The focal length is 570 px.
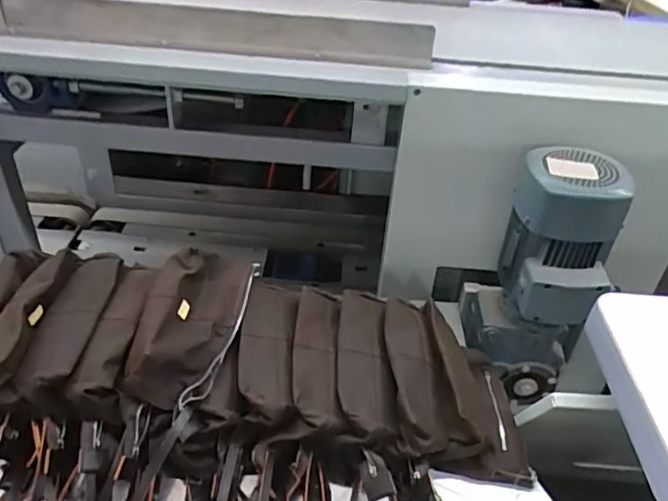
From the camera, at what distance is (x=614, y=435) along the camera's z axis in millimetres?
968

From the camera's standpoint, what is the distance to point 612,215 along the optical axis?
2.656 feet

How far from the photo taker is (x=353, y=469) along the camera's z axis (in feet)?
2.253

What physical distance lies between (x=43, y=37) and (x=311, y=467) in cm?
79.3

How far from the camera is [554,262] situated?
0.848 m

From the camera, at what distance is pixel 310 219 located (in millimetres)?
1605

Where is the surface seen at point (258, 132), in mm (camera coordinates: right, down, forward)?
(-133, -207, 1003)

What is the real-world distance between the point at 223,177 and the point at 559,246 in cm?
107.0

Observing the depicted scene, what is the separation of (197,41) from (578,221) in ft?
2.383

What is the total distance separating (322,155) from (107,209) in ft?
2.708

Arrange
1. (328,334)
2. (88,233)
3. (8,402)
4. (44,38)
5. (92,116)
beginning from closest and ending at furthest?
1. (8,402)
2. (328,334)
3. (44,38)
4. (92,116)
5. (88,233)

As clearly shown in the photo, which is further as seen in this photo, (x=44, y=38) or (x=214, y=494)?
(x=44, y=38)

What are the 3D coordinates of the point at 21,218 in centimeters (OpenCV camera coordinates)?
(-62.8, -6.3, 114.5)

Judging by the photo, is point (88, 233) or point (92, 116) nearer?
point (92, 116)

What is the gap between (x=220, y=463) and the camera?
2.225 ft

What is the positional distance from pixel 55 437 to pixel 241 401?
0.697 feet

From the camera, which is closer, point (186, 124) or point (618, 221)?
point (618, 221)

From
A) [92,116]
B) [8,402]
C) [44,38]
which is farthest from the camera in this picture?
[92,116]

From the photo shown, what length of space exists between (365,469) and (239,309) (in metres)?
0.259

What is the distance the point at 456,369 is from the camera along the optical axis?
2.572 feet

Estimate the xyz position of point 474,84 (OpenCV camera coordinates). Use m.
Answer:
(0.242, -0.287, 0.985)

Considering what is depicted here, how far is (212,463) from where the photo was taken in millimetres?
682

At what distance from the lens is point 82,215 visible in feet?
5.067
